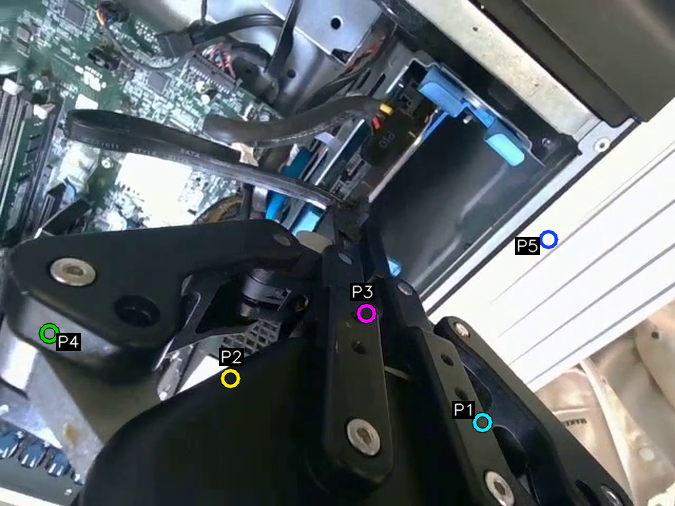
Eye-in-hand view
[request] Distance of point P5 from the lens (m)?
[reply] 0.357 m.
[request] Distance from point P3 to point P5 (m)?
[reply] 0.317 m.
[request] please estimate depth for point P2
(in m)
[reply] 0.071 m.
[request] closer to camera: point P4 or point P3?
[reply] Point P4.
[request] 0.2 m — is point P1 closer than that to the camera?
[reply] Yep.
